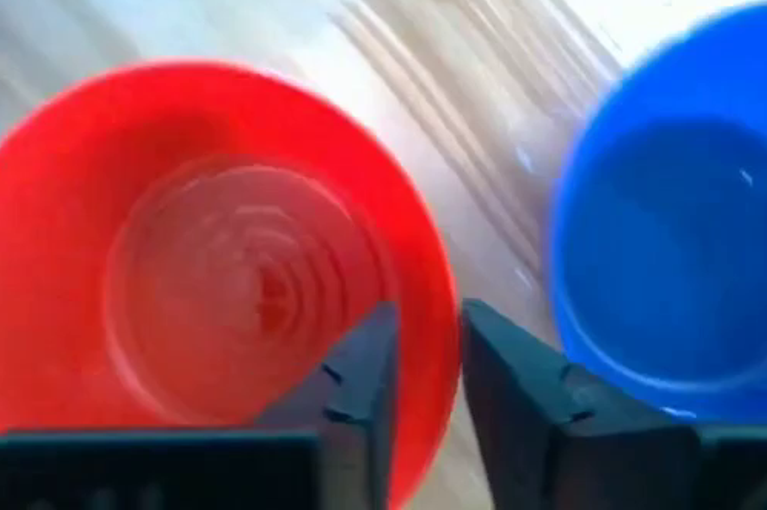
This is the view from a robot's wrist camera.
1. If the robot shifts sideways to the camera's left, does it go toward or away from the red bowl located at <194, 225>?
toward
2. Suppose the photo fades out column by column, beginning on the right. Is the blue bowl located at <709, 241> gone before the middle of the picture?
yes
